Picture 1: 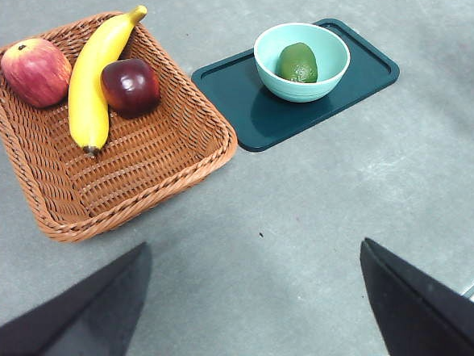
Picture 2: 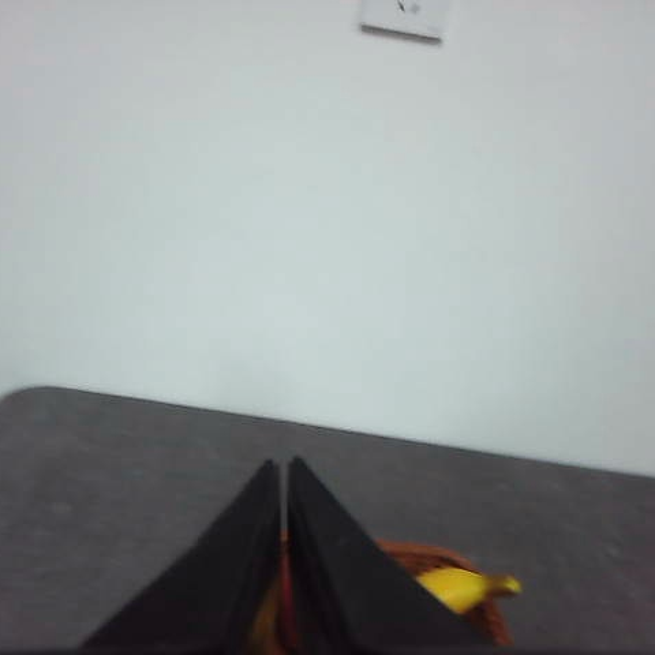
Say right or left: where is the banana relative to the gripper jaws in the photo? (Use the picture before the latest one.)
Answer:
left
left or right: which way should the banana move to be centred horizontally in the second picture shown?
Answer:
left
